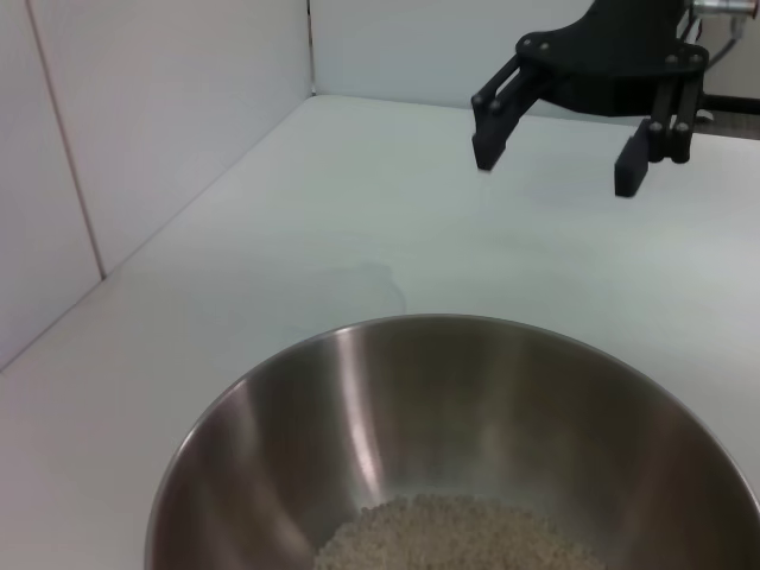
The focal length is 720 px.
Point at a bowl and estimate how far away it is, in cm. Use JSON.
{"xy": [451, 450], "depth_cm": 36.6}
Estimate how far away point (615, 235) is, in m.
0.579
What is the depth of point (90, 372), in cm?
46.0
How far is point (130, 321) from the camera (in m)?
0.502
